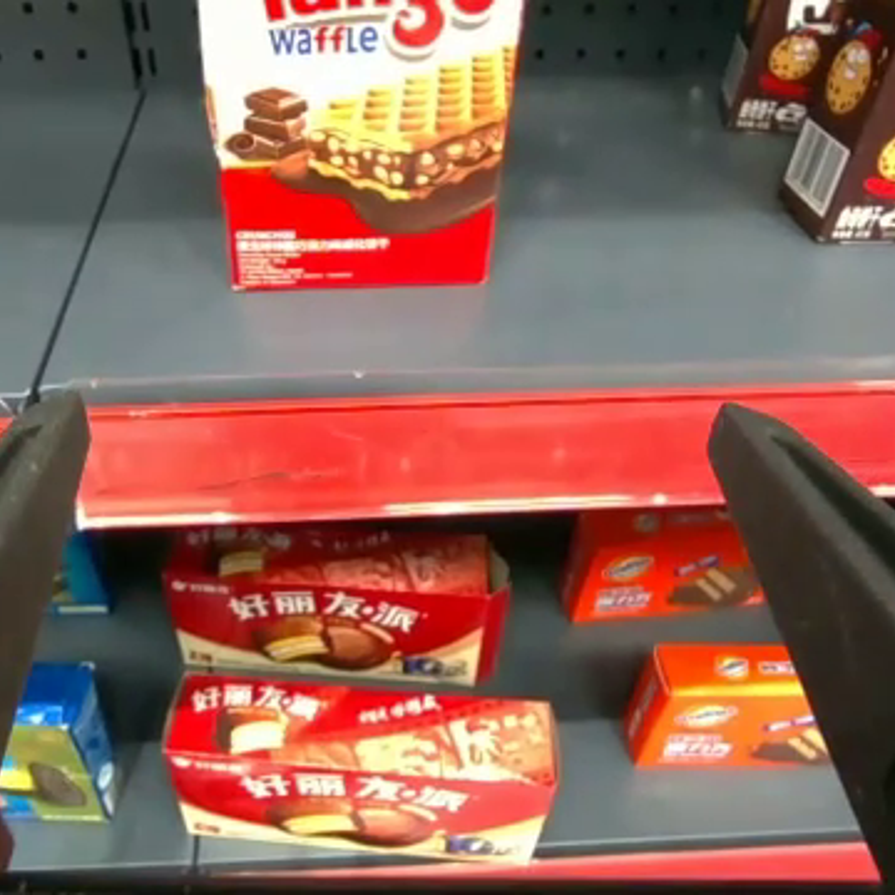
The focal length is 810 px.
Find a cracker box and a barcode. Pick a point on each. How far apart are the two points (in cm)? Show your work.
Cracker box: pixel (403, 771), depth ≈ 49.4 cm
Barcode: pixel (816, 165), depth ≈ 33.9 cm
Difference across the image ≈ 35.6 cm
Depth difference = 49.4 - 33.9 = 15.5 cm
Total distance = √(difference across the image² + depth difference²) = √(35.6² + 15.5²) = 38.8 cm
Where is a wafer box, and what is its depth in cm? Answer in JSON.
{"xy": [717, 712], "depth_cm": 55.8}
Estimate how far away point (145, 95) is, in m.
0.48
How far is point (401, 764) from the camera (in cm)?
49.7
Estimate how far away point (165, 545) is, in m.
0.74
